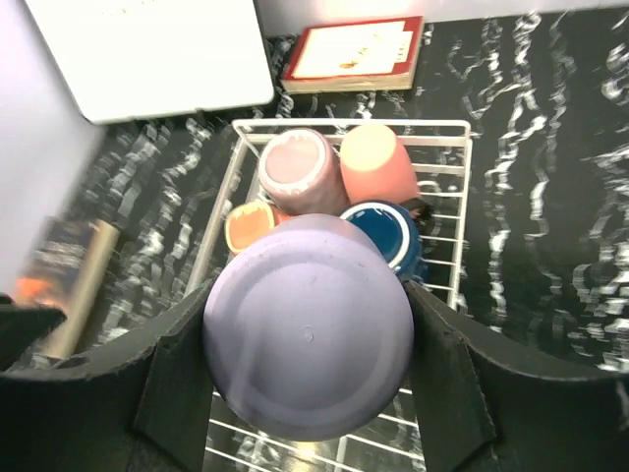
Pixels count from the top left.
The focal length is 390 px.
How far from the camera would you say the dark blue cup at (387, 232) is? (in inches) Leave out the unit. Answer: 13.2
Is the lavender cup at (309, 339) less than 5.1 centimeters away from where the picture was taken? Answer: No
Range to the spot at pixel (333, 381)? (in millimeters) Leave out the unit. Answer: 108
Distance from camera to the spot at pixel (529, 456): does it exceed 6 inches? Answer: No
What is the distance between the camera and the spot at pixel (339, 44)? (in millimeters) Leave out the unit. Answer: 597
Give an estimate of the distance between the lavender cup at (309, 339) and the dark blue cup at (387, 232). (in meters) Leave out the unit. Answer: 0.238
